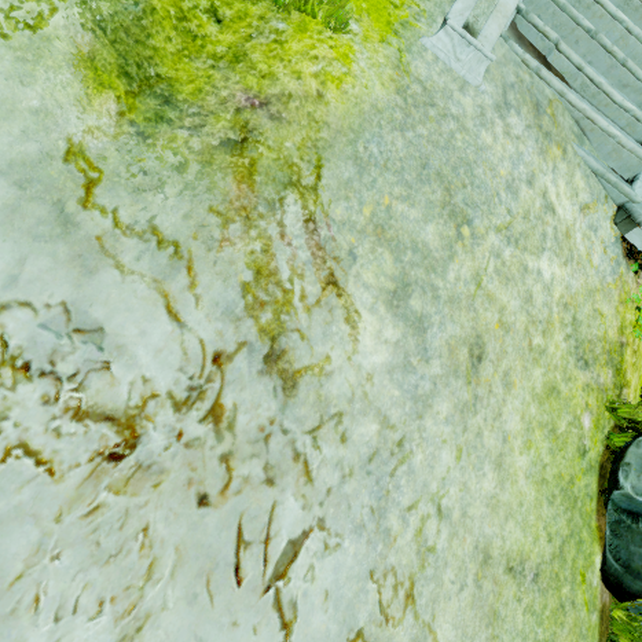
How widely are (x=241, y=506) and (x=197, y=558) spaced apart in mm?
296

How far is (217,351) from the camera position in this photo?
226 cm

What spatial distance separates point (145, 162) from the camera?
2.23 metres

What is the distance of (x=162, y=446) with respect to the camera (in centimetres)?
212

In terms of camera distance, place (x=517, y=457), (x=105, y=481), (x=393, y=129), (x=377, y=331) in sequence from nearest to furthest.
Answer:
(x=105, y=481), (x=377, y=331), (x=393, y=129), (x=517, y=457)

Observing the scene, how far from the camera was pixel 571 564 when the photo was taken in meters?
3.70

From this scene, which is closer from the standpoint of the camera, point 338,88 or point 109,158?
point 109,158

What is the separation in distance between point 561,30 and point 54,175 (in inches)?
192

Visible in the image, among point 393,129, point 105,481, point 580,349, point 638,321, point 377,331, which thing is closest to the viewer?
point 105,481

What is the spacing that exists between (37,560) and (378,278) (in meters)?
2.23

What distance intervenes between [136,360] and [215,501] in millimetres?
785

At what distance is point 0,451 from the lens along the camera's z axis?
1858mm

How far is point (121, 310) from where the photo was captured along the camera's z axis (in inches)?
82.7

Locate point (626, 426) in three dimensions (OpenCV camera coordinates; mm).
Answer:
(2756, 944, 4439)

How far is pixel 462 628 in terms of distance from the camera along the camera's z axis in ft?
9.62

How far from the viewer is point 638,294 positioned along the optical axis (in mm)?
4665

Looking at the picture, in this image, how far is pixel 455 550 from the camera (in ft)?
9.61

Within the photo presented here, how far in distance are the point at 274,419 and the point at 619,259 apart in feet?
12.6

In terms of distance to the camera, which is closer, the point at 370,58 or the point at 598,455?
the point at 370,58

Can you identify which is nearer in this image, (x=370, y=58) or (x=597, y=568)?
(x=370, y=58)

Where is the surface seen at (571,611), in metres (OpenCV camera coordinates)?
(1.82, 2.13, 3.66)

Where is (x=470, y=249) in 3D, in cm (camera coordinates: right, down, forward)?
(104, -52, 322)

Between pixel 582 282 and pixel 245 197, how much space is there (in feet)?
10.4
